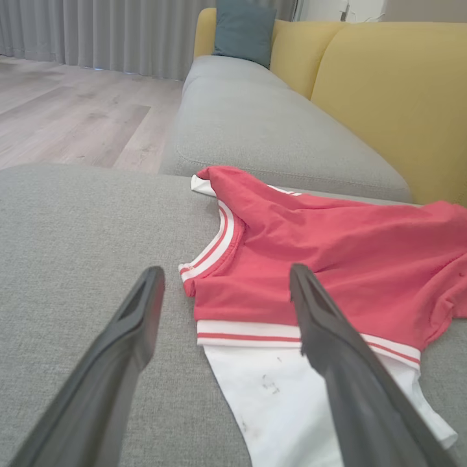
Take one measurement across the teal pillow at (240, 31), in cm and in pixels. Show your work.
Actual size ≈ 43.9 cm
Opposite edges: (215, 28), (271, 35)
Apparent size = sqrt((271 - 215)^2 + (35 - 28)^2) = 56 px
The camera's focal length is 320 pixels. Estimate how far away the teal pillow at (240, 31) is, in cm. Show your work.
Depth = focal length * actual size / apparent size = 320 * 43.9 / 56 = 250.9 cm
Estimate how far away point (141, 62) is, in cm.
329.9
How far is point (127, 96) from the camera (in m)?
2.40
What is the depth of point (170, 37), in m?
3.19
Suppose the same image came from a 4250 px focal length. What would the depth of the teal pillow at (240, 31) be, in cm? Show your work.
Depth = focal length * actual size / apparent size = 4250 * 43.9 / 56 = 3331.7 cm
